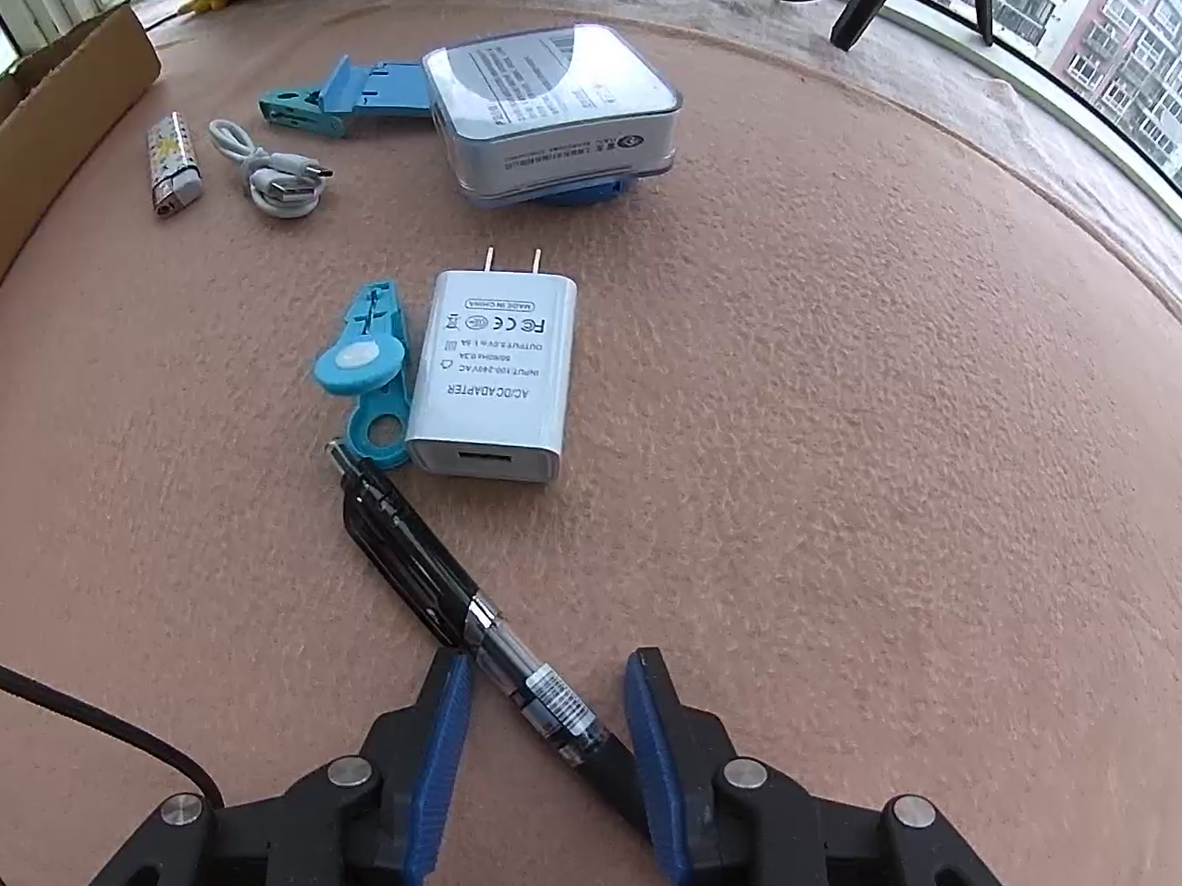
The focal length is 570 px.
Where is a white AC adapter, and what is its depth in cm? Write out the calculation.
Location: (488, 403)
Edges: (421, 355), (569, 371)
Size in pixels = √((569 − 421)² + (371 − 355)²) = 149 px
Real size ≈ 3.5 cm
Distance from the camera = focal length × real size / size in pixels = 570 × 3.5 / 149 = 13.4 cm
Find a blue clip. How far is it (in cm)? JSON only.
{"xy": [360, 365], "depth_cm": 12.0}
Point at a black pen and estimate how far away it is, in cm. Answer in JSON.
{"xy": [442, 595], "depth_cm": 12.7}
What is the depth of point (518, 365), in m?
0.13
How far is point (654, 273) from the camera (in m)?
0.16
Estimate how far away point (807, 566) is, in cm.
13.6
